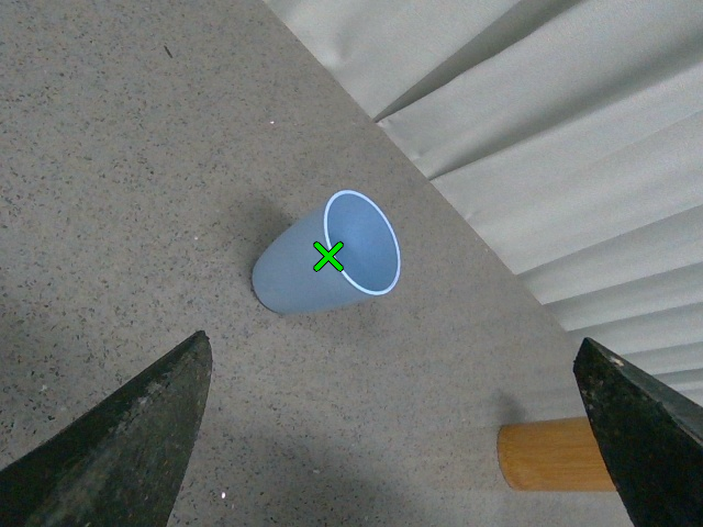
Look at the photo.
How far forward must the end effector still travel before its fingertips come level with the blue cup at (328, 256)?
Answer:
6.7 inches
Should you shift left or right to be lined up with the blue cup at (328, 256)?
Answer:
left
